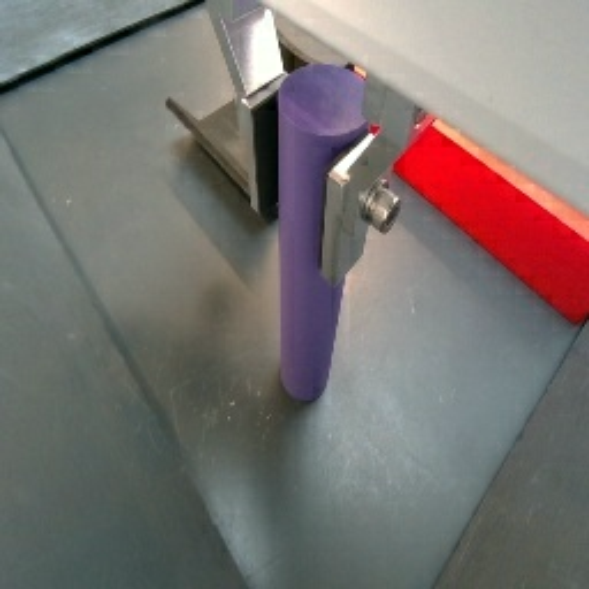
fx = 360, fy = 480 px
**Question:** Estimate the camera's range to the spot at pixel (482, 201). Answer in a sentence.
**Answer:** The spot at pixel (482, 201) sits 28 cm from the camera.

**Question:** distance from camera to the spot at pixel (42, 288)? Answer in a sentence.
**Answer:** The depth at the spot at pixel (42, 288) is 23 cm.

**Question:** Quick sanity check: the spot at pixel (412, 284) more than 50 cm out from the camera? (Y/N)
**Answer:** N

**Question:** Tell me the distance between the camera and the spot at pixel (187, 447). Answer in a sentence.
**Answer:** From where the picture was taken, the spot at pixel (187, 447) is about 22 cm away.

**Question:** Which sits closer to the camera, the spot at pixel (281, 401) or the spot at pixel (136, 180), in this frame? Answer in a sentence.
**Answer:** Between the spot at pixel (281, 401) and the spot at pixel (136, 180), the one that comes first in depth is the spot at pixel (281, 401).

**Question:** what is distance of the spot at pixel (279, 148) to the camera
Answer in a sentence.
**Answer:** The spot at pixel (279, 148) appears at a camera distance of 13 cm.

**Question:** Tell me the distance between the spot at pixel (279, 148) and the spot at pixel (187, 447). Answer in a sentence.
**Answer:** Measured in 3D, the distance from the spot at pixel (279, 148) to the spot at pixel (187, 447) is 15 cm.

**Question:** how far away is the spot at pixel (281, 401) from the spot at pixel (482, 201)
Answer in a sentence.
**Answer:** Taking depth into account, the spot at pixel (482, 201) and the spot at pixel (281, 401) are 19 cm apart.

